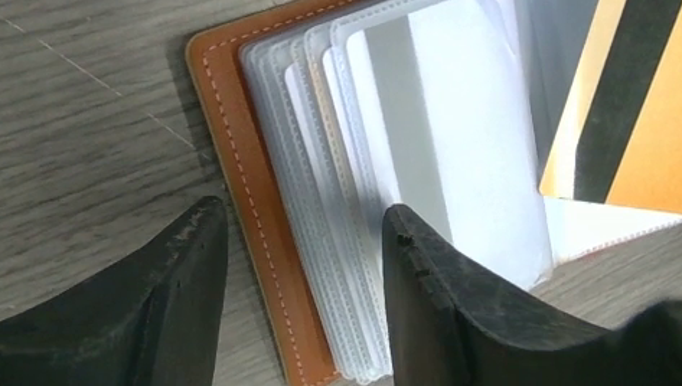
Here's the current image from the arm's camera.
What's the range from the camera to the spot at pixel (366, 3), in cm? Approximately 14.4 centimetres.
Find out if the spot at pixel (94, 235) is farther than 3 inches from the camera Yes.
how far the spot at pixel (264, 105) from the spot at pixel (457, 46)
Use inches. Approximately 2.0 inches.
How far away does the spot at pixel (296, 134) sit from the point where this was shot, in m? Approximately 0.141 metres.
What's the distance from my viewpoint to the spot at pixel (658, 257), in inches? Approximately 9.3 inches.
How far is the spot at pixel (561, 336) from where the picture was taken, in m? Approximately 0.071 metres.
